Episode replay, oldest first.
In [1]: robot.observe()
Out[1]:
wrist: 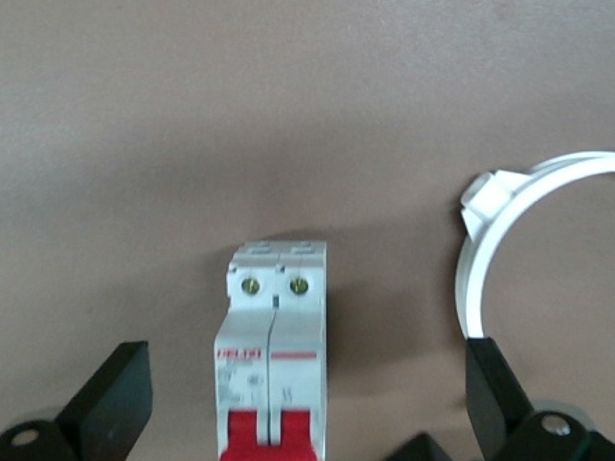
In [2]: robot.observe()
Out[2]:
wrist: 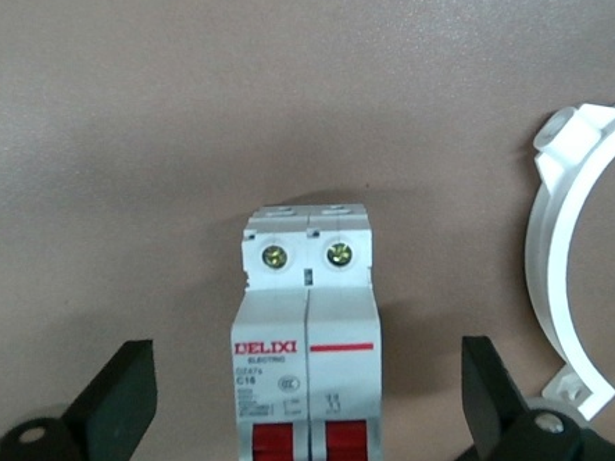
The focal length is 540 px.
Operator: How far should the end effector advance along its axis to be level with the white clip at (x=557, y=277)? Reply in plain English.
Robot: Counting only the direction the gripper points, the white clip at (x=557, y=277) is ahead of the jaw tips by 0.9 cm.
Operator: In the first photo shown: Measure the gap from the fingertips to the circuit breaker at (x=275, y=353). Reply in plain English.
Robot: The circuit breaker at (x=275, y=353) is located 1.8 cm from the end effector's fingertips.
